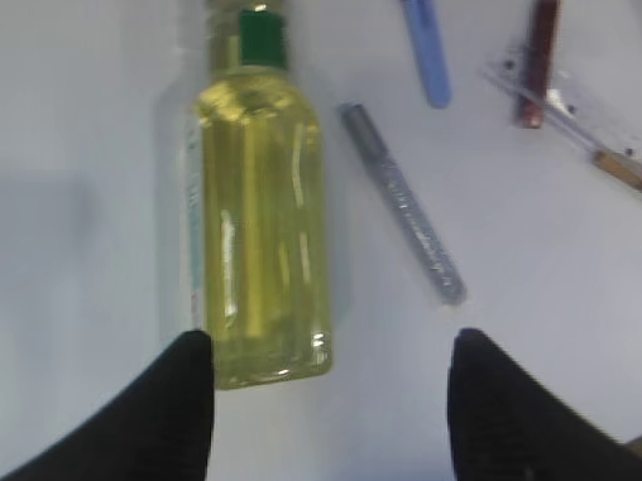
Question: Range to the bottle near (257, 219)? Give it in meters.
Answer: 0.28 meters.

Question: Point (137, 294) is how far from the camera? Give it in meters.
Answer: 0.31 meters.

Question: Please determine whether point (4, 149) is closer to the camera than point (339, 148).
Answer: Yes.

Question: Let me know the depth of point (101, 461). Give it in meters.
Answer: 0.08 meters.

